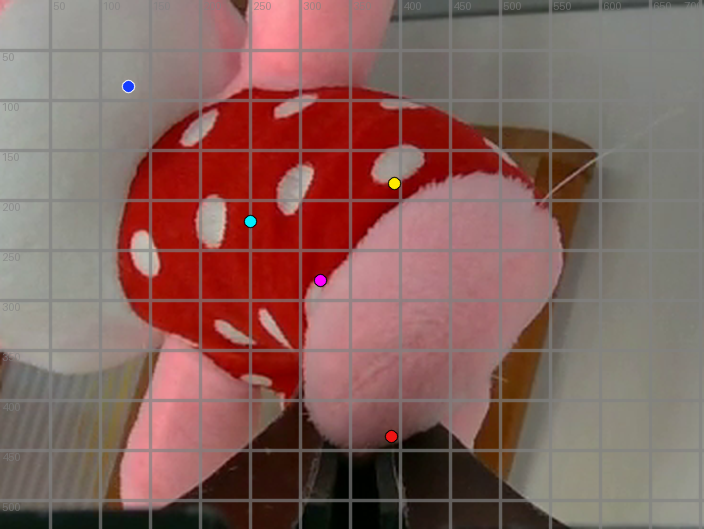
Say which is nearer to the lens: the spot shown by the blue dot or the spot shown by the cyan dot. the spot shown by the cyan dot
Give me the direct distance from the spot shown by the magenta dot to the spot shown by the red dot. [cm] 2.5 centimeters
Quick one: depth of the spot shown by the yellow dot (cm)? 10.7 centimeters
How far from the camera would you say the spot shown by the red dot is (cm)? 9.6 centimeters
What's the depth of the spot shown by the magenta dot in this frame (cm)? 10.8 centimeters
